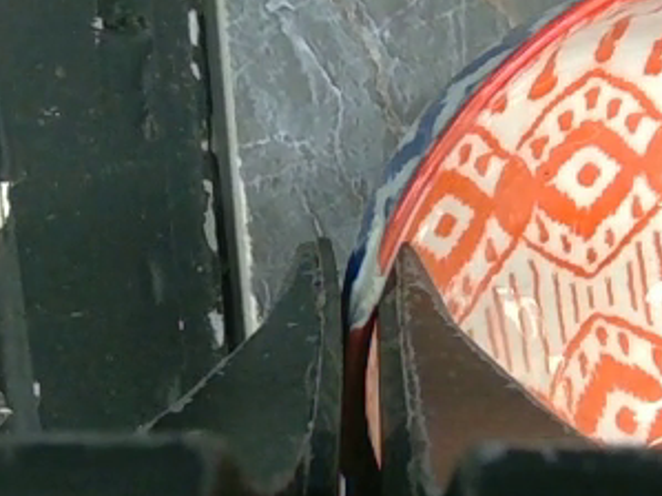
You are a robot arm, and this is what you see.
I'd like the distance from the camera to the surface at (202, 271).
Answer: Around 20.0 centimetres.
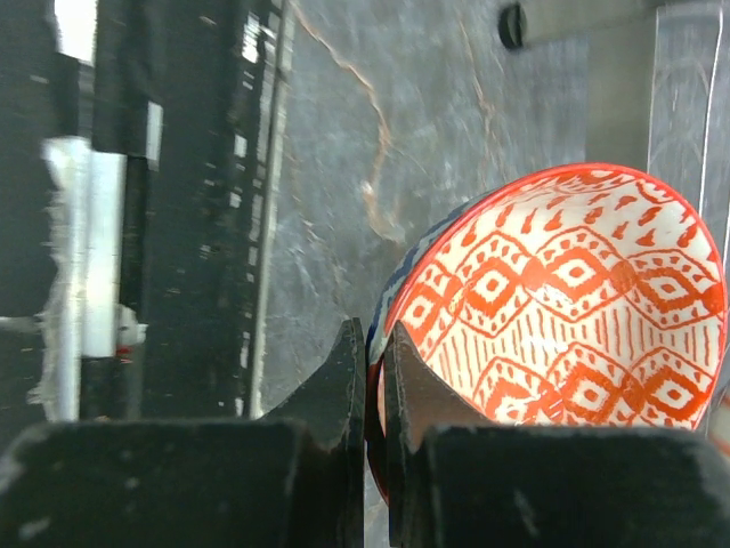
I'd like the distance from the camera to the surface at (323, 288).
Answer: Around 21.5 centimetres.
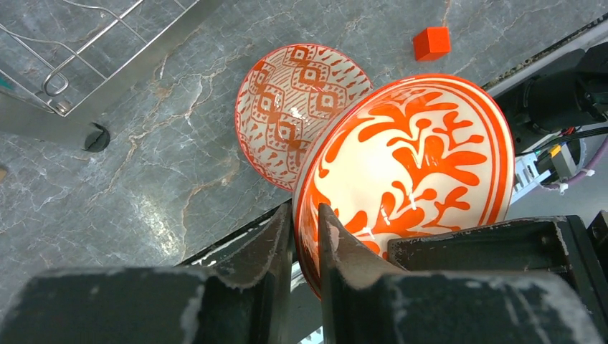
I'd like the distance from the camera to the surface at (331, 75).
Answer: Around 26.6 centimetres.
